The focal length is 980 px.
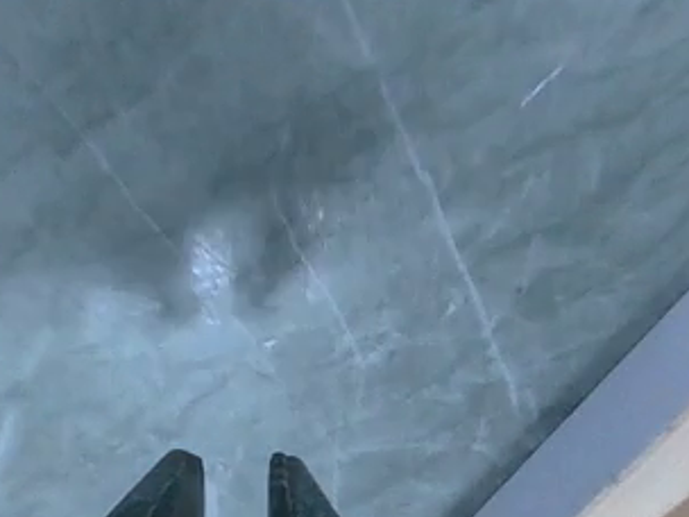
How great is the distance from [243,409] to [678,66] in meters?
0.092

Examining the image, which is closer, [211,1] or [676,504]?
[211,1]

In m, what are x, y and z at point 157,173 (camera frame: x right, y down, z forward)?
(-0.030, -0.013, 0.154)

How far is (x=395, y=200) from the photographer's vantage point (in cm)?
16.3

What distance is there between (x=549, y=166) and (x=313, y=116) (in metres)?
0.040

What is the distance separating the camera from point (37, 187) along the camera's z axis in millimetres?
152

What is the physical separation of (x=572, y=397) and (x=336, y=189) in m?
0.064

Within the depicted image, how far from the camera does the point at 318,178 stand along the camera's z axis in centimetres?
15.9

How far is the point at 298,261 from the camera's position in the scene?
165 millimetres

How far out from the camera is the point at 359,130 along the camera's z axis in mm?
156

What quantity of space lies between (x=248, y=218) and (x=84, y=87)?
0.033 metres

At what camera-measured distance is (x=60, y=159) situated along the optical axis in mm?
151

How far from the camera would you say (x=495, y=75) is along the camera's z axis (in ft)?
0.510

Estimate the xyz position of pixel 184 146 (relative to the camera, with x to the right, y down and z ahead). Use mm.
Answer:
(-25, -17, 153)

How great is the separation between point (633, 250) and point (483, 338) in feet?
0.097

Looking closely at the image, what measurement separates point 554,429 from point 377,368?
3.9cm

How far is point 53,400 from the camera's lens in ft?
0.561

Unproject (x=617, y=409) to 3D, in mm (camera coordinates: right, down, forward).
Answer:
(49, 28, 180)

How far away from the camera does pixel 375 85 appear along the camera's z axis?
0.153 m

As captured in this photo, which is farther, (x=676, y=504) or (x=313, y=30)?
(x=676, y=504)
